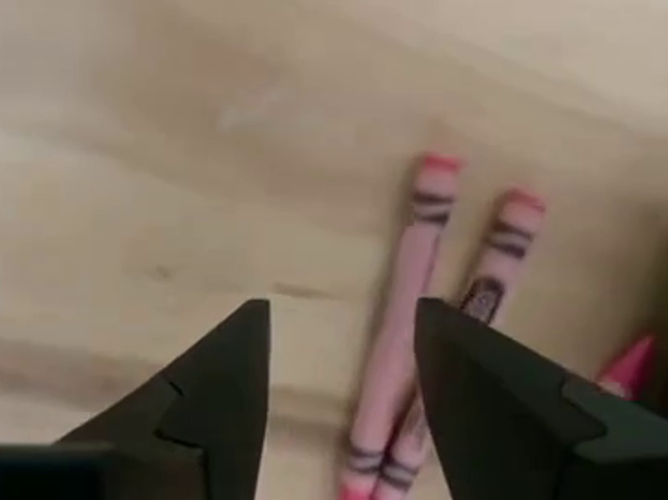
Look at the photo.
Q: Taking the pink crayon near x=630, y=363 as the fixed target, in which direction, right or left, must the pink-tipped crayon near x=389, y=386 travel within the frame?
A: Right.
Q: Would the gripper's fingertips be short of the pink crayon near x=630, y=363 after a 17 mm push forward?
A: Yes.
